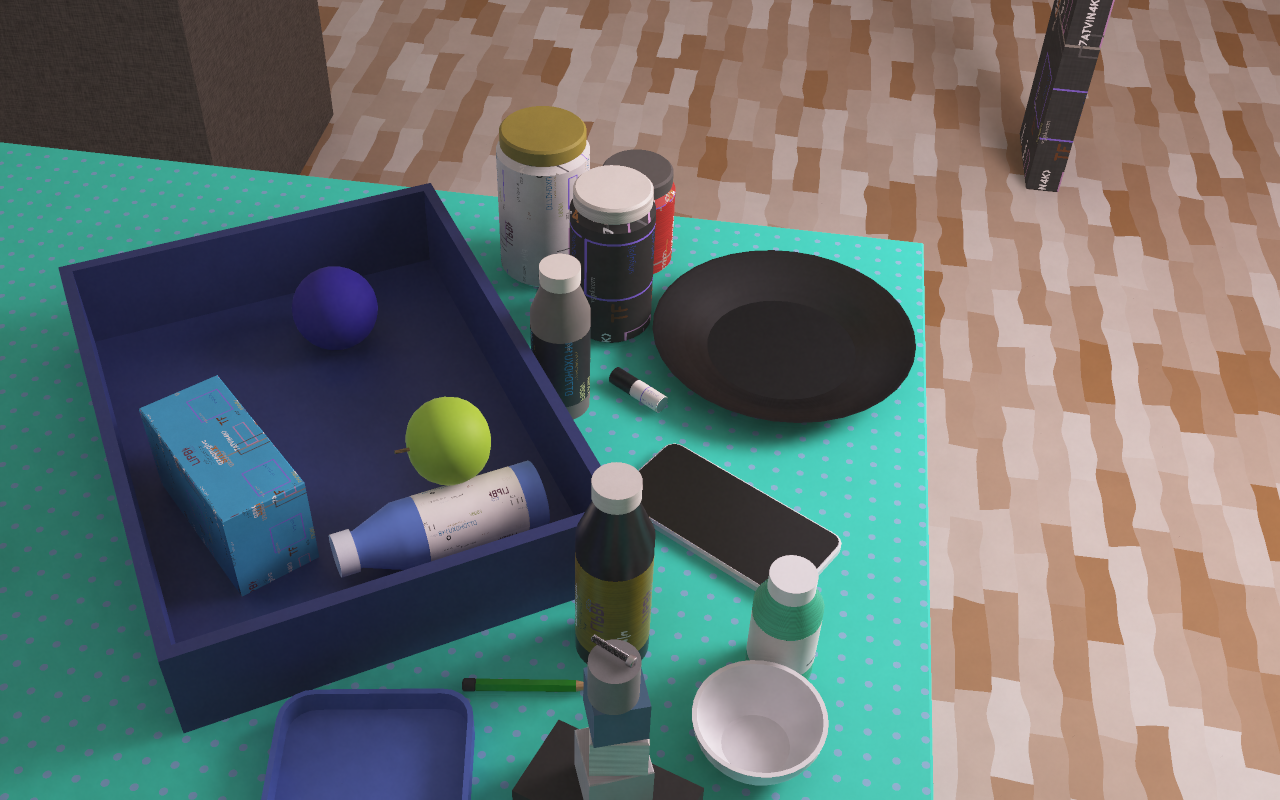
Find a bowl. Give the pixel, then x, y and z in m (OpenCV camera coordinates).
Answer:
(759,722), at (0.075, 0.203, 0.863)

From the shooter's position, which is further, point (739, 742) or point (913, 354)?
point (913, 354)

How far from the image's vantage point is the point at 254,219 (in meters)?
1.23

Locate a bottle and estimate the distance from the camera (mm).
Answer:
[563, 330], 994 mm

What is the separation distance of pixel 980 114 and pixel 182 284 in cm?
199.5

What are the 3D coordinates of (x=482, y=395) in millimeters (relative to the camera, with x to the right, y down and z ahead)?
(-123, -4, 1072)

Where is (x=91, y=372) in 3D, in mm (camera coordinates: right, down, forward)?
(-389, -20, 971)

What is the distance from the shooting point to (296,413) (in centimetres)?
105.0

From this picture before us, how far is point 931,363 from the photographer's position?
2.19 meters

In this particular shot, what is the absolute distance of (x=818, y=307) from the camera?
116.0 centimetres

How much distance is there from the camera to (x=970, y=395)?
2135 mm

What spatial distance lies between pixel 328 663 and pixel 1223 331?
1.84 meters

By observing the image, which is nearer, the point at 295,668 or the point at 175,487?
the point at 295,668

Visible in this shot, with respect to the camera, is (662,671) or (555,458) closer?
(662,671)

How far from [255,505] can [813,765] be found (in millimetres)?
389

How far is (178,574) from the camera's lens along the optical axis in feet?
3.06

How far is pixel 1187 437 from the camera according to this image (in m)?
2.08

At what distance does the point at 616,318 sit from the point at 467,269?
125 millimetres

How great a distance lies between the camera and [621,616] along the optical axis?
85.1cm
